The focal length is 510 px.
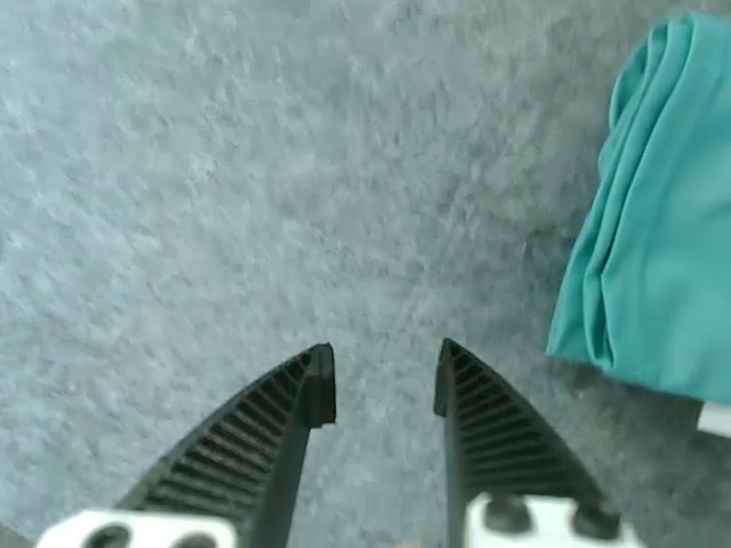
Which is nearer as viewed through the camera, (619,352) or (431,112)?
(619,352)

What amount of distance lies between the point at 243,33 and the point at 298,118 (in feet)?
0.150

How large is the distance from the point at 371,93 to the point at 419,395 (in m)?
0.136

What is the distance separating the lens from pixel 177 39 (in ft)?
0.775

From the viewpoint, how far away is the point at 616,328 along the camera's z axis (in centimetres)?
20.2

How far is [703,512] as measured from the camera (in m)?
0.222

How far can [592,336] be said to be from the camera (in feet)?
0.671

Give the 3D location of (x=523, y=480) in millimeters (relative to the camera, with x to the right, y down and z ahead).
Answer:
(27, 34, 86)

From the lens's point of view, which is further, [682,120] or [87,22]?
[87,22]

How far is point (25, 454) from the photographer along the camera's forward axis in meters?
0.244

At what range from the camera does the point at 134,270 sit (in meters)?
0.239

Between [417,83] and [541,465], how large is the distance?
0.595ft

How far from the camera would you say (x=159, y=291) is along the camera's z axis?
238 millimetres

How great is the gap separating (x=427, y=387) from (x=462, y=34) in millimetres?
156

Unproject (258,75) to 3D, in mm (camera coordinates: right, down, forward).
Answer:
(-48, -90, 233)

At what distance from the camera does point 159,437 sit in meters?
0.240

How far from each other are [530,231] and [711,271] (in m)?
0.068

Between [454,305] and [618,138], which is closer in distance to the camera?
[618,138]

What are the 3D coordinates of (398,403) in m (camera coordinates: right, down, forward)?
(0.015, 0.057, 0.230)

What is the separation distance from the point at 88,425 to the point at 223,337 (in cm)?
7.7

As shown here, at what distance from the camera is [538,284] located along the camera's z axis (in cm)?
22.5
